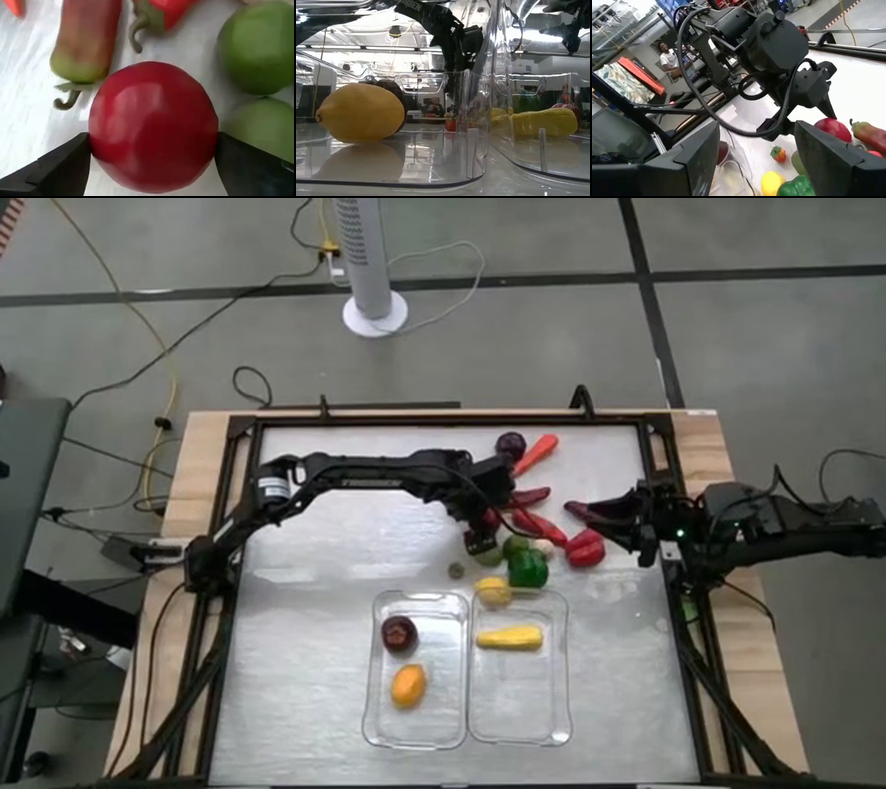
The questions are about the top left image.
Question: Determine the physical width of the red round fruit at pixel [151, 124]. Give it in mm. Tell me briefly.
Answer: Just about 60 millimeters.

